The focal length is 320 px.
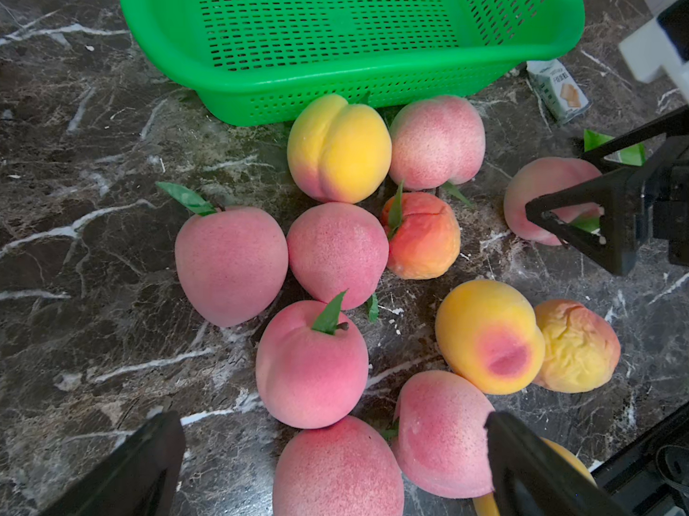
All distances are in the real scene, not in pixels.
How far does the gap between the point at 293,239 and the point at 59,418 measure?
0.642ft

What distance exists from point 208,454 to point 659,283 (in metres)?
0.50

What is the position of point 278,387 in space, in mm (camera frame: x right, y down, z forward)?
(-41, 74, 195)

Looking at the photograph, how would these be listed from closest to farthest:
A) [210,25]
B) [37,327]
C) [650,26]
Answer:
[650,26], [37,327], [210,25]

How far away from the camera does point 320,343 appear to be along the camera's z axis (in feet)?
0.65

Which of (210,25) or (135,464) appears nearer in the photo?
(135,464)

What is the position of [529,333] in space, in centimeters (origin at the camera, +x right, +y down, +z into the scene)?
(13.1, 5.0, 23.2)

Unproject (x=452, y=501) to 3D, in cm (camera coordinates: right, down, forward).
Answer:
(9.0, 18.9, 27.2)

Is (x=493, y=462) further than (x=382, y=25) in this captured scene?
No

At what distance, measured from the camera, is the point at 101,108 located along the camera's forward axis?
25.5 centimetres

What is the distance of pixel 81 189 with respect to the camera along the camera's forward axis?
24.0 cm

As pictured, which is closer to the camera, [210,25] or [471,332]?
[471,332]

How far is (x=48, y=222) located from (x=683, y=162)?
1.408ft

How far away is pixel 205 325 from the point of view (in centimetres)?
24.8

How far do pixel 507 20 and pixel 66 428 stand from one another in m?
0.52

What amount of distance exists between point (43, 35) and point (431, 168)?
34.4 centimetres

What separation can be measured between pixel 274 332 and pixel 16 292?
0.622ft

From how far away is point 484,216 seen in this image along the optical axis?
336 millimetres

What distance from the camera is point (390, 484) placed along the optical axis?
0.20m

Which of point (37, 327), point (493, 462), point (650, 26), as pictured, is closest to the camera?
point (493, 462)

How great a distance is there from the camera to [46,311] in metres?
0.22

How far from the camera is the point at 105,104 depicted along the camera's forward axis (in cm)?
25.7

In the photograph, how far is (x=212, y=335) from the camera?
9.74 inches
